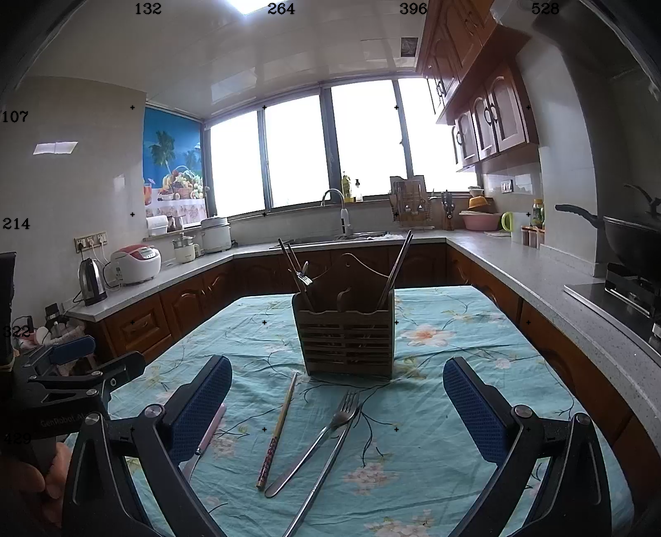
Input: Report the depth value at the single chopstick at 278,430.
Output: Roughly 28 centimetres.
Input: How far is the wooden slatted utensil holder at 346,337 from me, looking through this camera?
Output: The depth is 37 centimetres.
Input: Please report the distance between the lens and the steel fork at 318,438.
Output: About 27 centimetres.
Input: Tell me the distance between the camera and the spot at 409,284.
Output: Its depth is about 158 centimetres.
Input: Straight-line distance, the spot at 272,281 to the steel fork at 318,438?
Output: Somewhere around 152 centimetres.
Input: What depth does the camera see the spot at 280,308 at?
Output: That's 72 centimetres.
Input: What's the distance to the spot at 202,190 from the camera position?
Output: I'd say 224 centimetres.
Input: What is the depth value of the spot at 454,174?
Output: Estimated at 203 centimetres.
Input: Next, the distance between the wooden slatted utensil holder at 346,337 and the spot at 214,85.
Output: approx 238 centimetres
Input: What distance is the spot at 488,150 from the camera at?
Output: 112 centimetres or so.
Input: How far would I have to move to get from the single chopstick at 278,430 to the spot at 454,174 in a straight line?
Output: My estimate is 242 centimetres.
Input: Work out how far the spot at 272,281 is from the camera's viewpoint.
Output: Roughly 172 centimetres.
